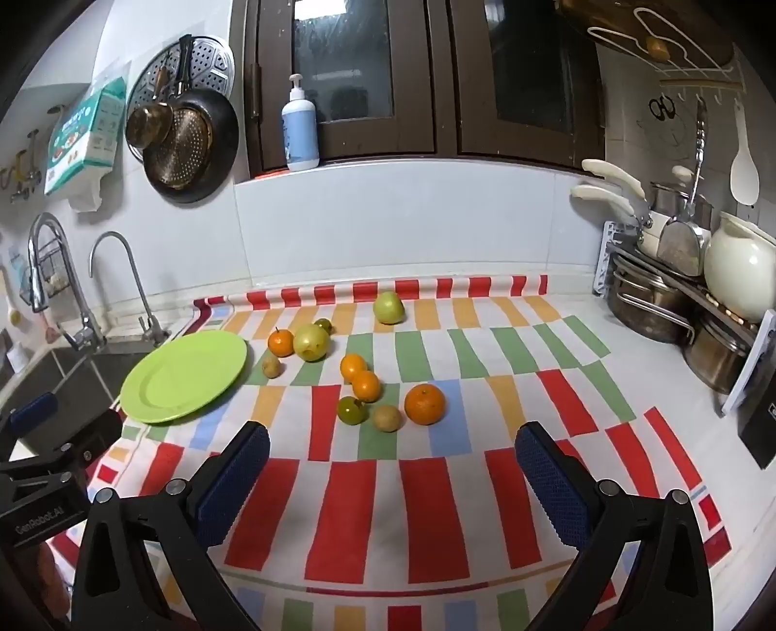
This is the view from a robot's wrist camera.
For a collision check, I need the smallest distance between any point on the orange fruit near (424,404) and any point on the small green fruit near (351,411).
approximately 0.041m

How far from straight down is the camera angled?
approximately 62°

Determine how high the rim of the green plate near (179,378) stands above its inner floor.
approximately 0.013m

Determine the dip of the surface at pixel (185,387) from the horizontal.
approximately 1°

